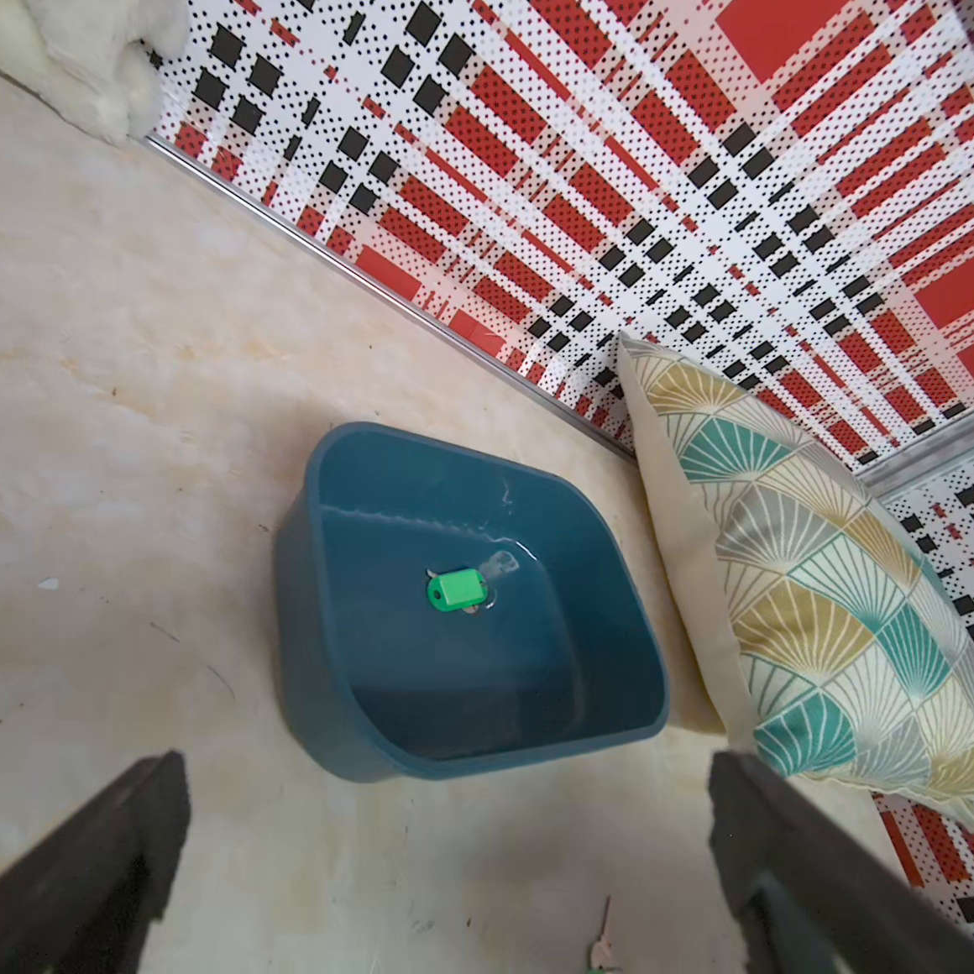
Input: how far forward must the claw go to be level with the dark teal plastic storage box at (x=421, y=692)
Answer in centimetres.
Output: around 16.4 centimetres
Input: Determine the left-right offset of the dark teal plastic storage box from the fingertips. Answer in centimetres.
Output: 1.2 centimetres left
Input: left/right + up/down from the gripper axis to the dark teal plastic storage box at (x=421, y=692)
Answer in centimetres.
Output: 1.2 centimetres left; 15.9 centimetres down
